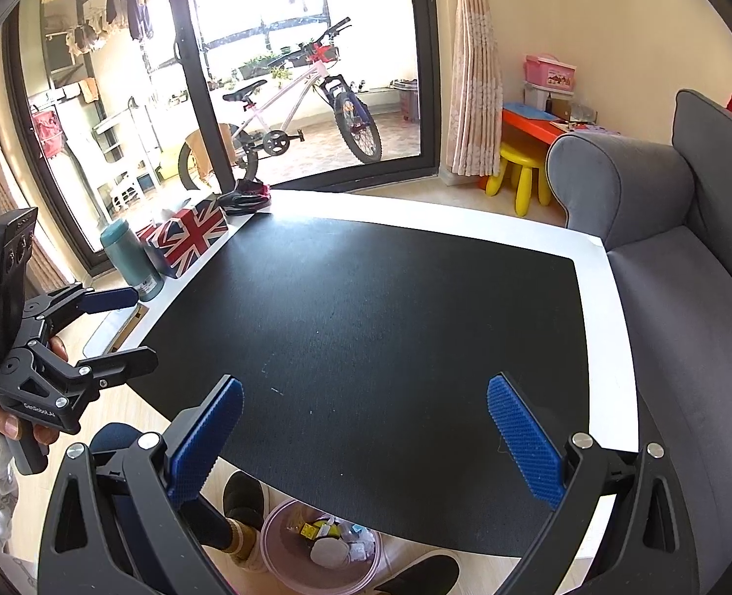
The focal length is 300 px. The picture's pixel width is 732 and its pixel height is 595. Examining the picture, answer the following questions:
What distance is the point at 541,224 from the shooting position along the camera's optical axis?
1.623 ft

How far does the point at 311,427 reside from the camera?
296 mm

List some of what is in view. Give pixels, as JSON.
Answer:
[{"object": "bin", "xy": [322, 555]}]

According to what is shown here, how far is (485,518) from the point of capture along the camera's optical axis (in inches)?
8.27

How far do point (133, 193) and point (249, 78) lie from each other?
5.798ft

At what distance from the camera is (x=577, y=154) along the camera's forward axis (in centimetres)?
45.0

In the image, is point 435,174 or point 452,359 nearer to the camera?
point 452,359

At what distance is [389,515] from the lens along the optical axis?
8.92 inches

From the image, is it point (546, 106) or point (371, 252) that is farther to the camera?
point (546, 106)

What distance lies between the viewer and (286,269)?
475 mm

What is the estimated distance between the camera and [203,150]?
1337 mm

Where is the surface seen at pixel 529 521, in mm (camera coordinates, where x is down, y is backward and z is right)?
(214, -197, 157)

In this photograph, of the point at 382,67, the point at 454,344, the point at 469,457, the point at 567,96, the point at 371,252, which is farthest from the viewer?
the point at 382,67

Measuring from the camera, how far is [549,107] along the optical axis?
3.363 ft

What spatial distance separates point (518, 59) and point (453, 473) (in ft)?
5.455

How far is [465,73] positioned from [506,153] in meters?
0.411

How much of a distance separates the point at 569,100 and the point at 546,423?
1649 millimetres

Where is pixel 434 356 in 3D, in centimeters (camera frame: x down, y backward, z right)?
(6.9, -34.1, 7.9)
